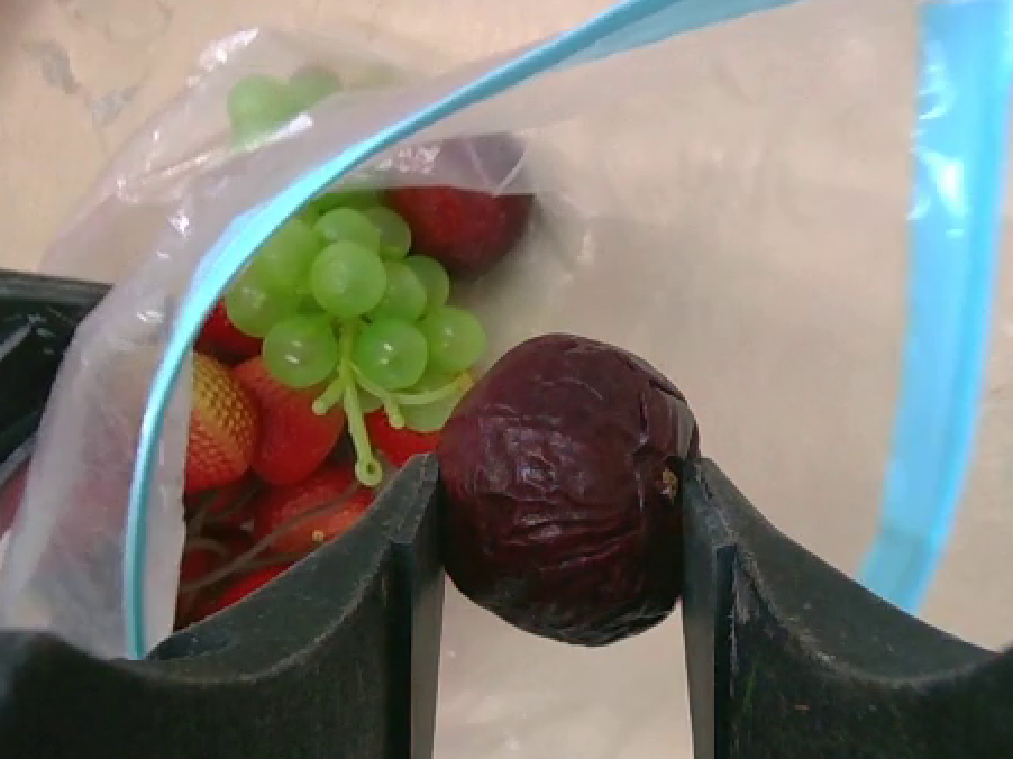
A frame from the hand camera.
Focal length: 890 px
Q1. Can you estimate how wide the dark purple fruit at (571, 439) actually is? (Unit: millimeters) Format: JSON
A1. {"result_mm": 35}

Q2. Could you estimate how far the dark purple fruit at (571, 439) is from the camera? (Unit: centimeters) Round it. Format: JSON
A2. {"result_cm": 13}

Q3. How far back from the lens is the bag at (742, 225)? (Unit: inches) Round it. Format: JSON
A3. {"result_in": 10}

